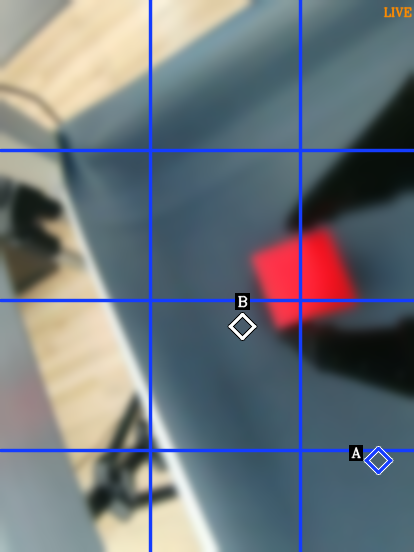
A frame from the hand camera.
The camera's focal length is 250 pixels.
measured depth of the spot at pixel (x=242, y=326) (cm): 17.2
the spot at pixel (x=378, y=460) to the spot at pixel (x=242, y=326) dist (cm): 11.5
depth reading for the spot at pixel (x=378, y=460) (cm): 14.8
